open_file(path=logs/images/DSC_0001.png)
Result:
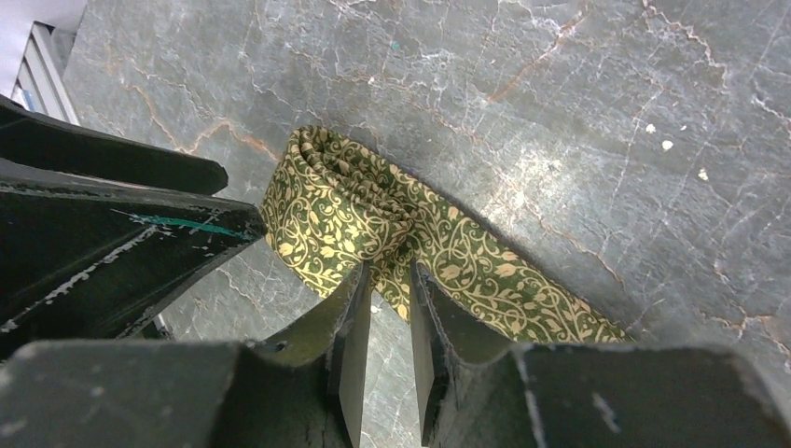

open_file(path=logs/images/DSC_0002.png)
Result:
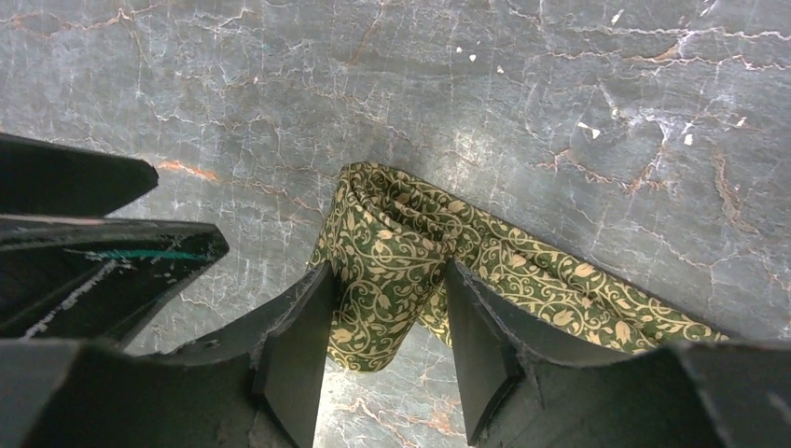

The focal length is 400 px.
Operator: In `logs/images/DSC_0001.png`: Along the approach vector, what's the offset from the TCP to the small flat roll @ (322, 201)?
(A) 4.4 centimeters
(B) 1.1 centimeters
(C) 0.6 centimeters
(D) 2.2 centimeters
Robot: D
